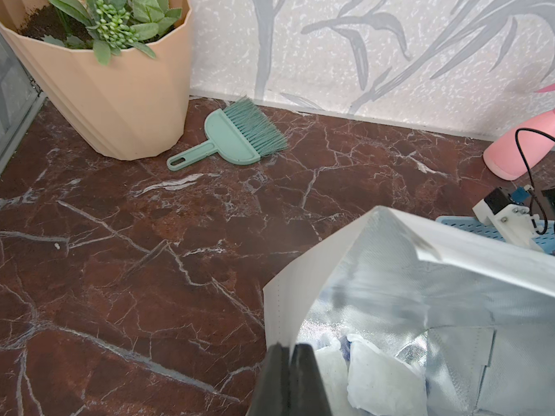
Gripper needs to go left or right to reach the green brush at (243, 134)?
Left.
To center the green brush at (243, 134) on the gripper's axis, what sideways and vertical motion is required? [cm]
Left by 8.2 cm / down by 3.8 cm.
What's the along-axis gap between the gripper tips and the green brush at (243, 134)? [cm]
About 42.3 cm.
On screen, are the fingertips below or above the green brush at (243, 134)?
Below.
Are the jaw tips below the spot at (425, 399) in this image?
No.
